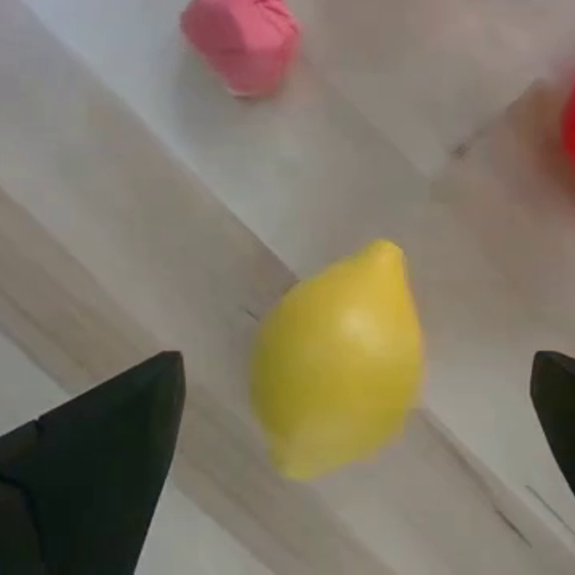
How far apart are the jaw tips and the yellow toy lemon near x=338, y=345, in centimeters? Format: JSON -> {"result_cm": 1.4}
